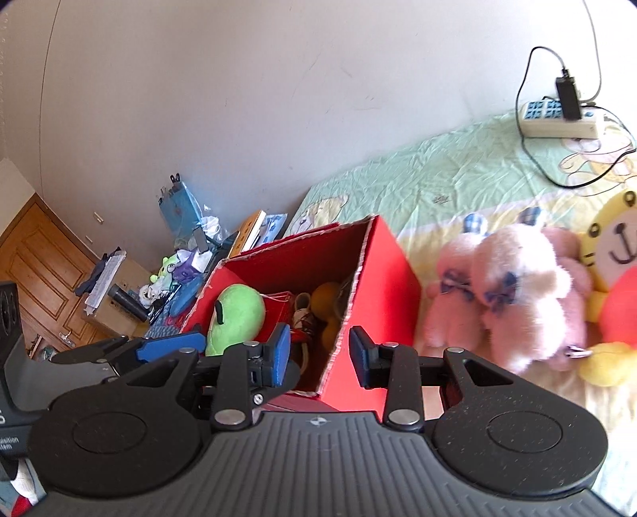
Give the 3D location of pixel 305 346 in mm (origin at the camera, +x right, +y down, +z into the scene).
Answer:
(-19, 114, 372)

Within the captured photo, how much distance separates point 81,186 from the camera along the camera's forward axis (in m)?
1.268

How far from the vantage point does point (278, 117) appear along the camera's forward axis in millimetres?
690

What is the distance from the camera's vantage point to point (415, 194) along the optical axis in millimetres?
507

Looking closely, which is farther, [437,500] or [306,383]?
[306,383]

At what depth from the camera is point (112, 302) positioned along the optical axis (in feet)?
3.555

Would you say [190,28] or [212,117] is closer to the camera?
[190,28]

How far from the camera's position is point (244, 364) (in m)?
0.081

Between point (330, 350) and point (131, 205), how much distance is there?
1346mm

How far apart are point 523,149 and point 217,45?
2.297 ft

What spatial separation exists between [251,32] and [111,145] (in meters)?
0.826

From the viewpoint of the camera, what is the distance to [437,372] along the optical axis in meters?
0.086

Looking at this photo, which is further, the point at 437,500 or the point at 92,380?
the point at 92,380

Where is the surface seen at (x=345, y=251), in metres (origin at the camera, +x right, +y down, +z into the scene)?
(0.030, -0.009, 0.350)

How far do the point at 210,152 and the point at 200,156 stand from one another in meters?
0.049

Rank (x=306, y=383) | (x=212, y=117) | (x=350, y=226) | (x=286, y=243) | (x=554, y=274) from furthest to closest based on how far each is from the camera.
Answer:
(x=212, y=117)
(x=286, y=243)
(x=306, y=383)
(x=350, y=226)
(x=554, y=274)

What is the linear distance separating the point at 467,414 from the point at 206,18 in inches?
31.73

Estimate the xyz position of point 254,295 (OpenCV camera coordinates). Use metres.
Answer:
(-0.091, 0.051, 0.406)

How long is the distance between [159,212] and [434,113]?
1156 mm

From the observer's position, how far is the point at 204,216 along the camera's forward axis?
1.017m

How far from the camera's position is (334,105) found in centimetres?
62.4

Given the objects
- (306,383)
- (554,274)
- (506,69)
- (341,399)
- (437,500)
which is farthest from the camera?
(506,69)

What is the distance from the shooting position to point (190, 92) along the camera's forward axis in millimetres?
684
